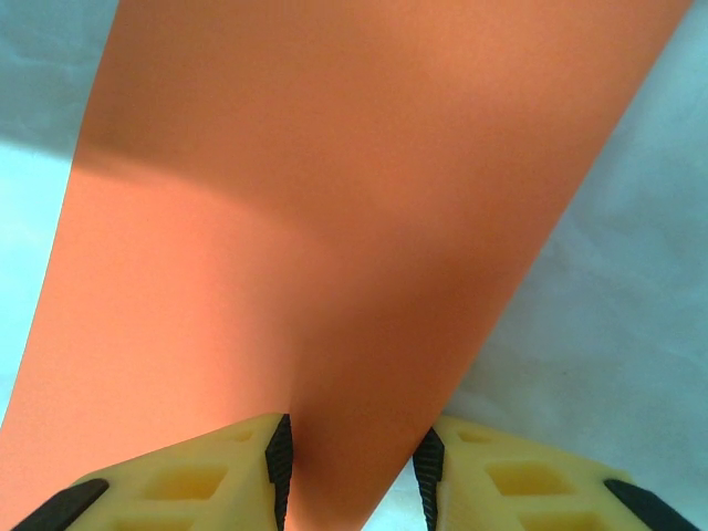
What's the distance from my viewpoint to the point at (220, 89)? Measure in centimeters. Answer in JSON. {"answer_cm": 8.3}
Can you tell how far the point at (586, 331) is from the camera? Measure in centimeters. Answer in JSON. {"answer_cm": 8.1}
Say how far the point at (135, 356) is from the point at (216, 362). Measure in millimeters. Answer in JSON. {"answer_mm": 22}
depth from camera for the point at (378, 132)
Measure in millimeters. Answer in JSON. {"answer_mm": 78}
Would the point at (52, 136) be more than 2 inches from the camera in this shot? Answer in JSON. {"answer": true}
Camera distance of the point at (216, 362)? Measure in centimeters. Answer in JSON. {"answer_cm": 9.7}
